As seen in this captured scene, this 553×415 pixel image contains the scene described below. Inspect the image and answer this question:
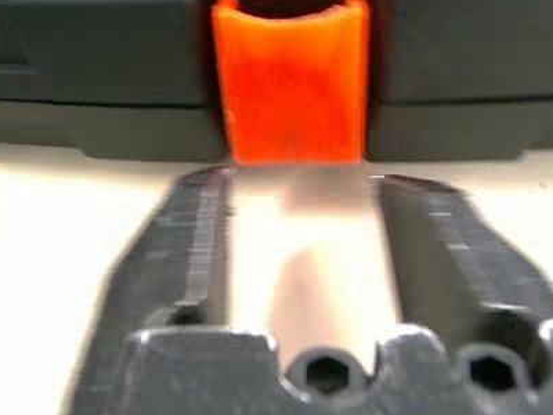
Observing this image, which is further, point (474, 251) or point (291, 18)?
point (291, 18)

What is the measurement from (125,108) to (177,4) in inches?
1.27

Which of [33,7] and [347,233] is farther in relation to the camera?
[347,233]

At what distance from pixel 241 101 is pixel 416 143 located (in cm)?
4.8

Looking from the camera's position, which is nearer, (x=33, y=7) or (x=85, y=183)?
(x=33, y=7)

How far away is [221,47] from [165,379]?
2.59 inches

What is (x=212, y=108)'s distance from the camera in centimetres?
11.7

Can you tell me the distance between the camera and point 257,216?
139mm

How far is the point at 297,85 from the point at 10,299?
3.52 inches

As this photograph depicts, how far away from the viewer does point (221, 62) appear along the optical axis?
102 mm

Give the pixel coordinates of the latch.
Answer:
[291, 78]

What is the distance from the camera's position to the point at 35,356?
127mm

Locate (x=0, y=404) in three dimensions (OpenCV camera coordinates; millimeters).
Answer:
(-61, 44, 122)

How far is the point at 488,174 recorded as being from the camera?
144 millimetres

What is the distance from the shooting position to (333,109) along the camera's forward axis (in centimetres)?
10.7

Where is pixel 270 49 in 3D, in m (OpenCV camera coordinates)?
(-0.001, -0.029, 0.097)

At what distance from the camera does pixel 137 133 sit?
0.13 metres

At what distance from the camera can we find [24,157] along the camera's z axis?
0.520 ft
